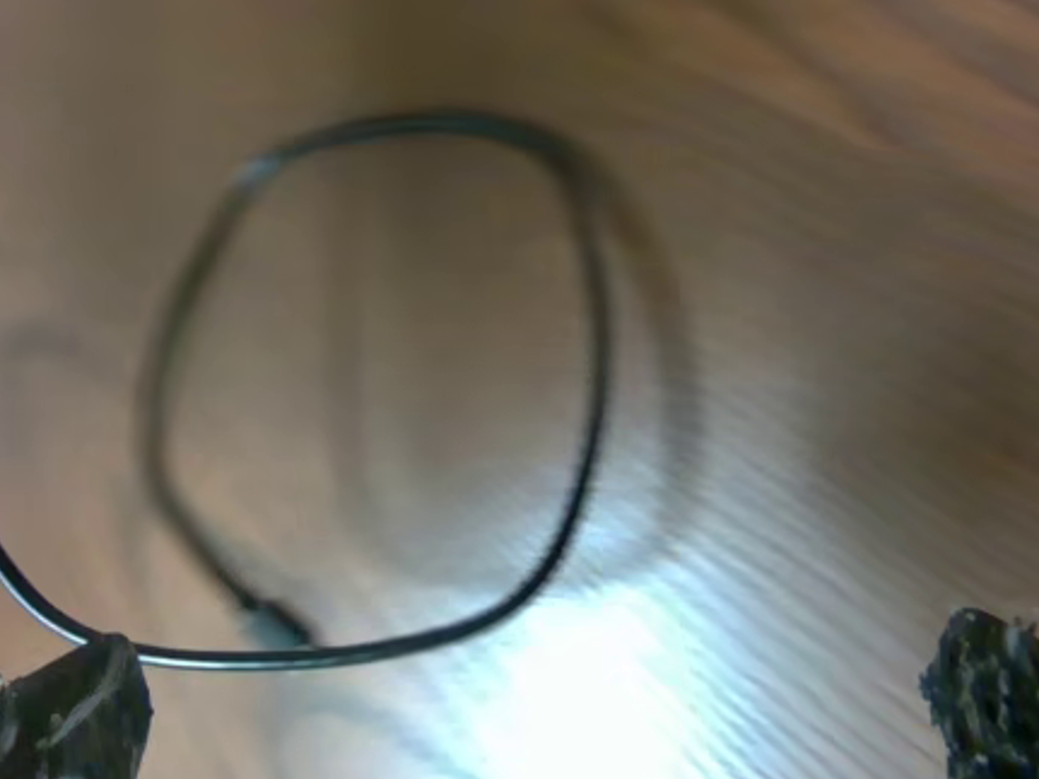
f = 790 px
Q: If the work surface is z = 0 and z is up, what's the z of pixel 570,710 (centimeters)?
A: approximately 0.0 cm
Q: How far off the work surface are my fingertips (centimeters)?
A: approximately 9.4 cm
